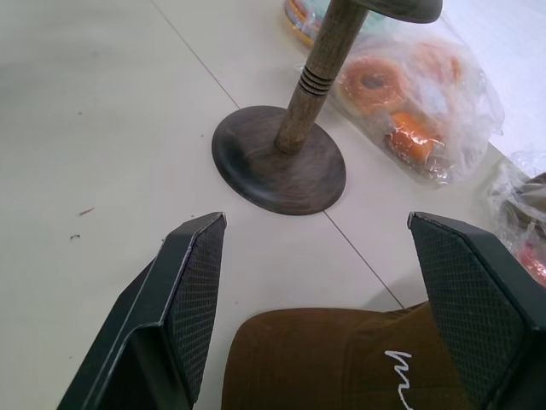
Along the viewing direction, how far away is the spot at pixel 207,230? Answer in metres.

I'd estimate 0.082 m.

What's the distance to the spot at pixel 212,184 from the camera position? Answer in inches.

It's about 13.3 in away.

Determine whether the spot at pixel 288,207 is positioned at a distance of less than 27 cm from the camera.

No

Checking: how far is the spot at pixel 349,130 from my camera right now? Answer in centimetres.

Depth: 45.6 cm.

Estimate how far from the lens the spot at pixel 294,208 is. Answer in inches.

It's 13.7 in away.

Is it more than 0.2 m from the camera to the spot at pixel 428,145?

Yes

